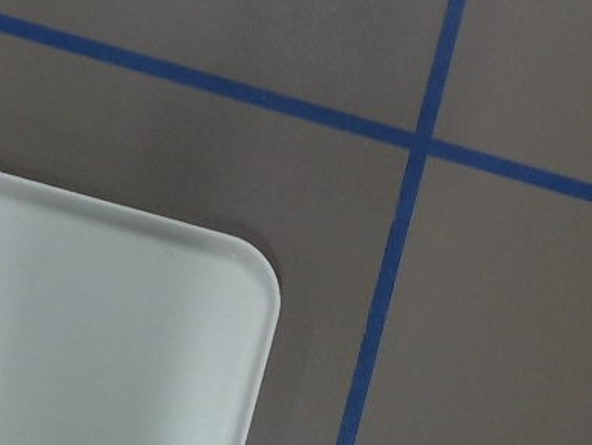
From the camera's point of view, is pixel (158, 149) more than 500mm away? no
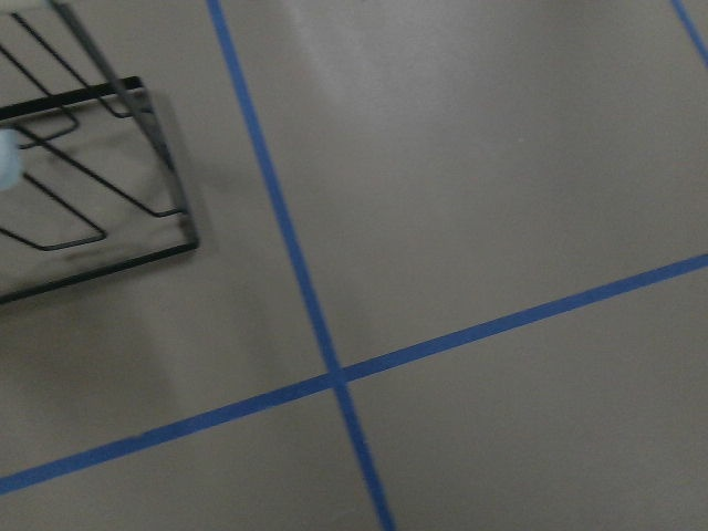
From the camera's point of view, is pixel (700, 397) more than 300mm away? yes
